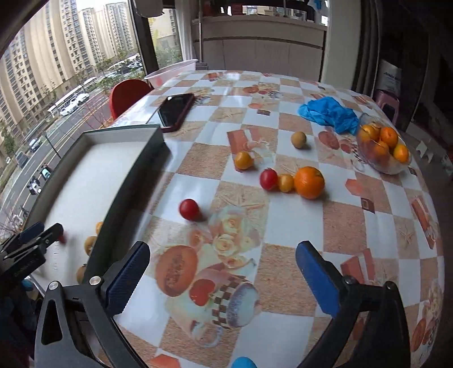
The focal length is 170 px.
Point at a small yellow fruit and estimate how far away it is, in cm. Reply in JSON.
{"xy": [286, 183], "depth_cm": 18.6}
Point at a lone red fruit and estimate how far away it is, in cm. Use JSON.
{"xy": [189, 209], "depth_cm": 17.2}
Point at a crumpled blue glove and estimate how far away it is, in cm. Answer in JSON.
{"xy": [330, 114], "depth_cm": 25.5}
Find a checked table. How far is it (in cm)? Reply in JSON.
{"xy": [297, 221], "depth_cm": 17.2}
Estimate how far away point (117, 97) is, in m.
0.714
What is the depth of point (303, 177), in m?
0.172
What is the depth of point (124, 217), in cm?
18.6
